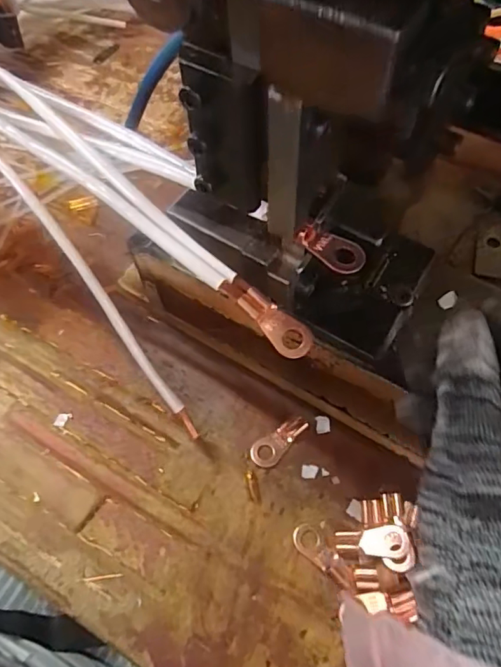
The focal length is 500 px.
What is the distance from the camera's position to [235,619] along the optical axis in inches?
10.91

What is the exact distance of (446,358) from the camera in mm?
190

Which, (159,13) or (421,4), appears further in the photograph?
(159,13)

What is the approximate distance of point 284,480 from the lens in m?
0.315

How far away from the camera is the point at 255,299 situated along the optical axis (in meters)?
0.244

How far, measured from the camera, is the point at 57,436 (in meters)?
0.331

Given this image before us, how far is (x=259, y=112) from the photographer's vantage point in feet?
0.573

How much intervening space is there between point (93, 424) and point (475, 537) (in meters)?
0.250

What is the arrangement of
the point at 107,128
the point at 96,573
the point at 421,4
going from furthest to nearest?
1. the point at 96,573
2. the point at 107,128
3. the point at 421,4

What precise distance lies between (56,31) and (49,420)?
436 mm

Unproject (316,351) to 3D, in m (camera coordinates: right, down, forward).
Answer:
(0.036, 0.010, 0.276)

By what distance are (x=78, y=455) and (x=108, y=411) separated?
3.3 centimetres

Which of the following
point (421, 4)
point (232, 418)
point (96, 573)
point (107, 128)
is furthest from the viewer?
point (232, 418)

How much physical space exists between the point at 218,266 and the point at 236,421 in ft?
0.413

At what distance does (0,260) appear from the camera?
15.76 inches

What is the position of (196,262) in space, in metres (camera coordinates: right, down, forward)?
(-0.027, -0.035, 0.249)

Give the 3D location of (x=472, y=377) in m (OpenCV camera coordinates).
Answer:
(0.077, 0.015, 0.176)

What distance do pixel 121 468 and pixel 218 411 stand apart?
0.234 ft

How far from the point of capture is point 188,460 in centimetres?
32.2

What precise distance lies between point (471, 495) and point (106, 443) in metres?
0.238

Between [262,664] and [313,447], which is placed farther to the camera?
[313,447]

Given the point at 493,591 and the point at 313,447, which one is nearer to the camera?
the point at 493,591

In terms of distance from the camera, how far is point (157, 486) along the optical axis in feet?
1.033
